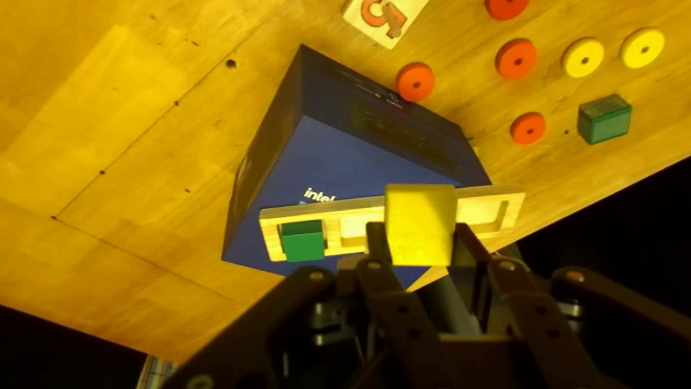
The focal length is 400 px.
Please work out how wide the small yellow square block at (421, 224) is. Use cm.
2.8 centimetres

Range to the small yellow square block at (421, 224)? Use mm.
161 millimetres

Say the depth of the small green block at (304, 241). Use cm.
31.4 centimetres

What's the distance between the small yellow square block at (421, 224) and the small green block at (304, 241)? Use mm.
167 millimetres

